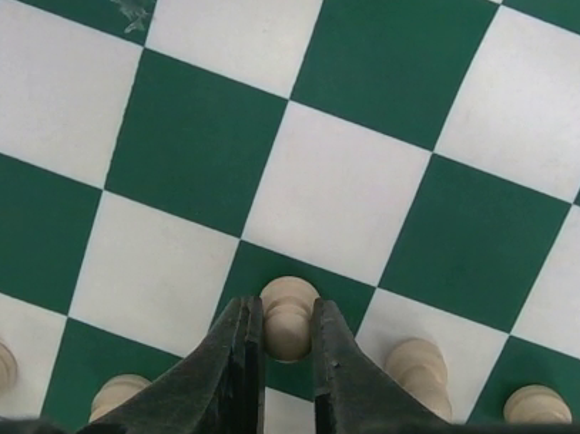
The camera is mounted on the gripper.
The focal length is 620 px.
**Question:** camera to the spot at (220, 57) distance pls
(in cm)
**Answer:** 14.8 centimetres

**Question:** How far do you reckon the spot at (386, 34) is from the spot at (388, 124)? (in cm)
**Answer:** 2.1 centimetres

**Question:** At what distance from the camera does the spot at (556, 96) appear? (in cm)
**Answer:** 14.3 centimetres

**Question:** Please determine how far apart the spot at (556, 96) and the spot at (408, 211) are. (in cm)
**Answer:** 4.4 centimetres

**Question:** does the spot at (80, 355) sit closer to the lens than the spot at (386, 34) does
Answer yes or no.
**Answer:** no

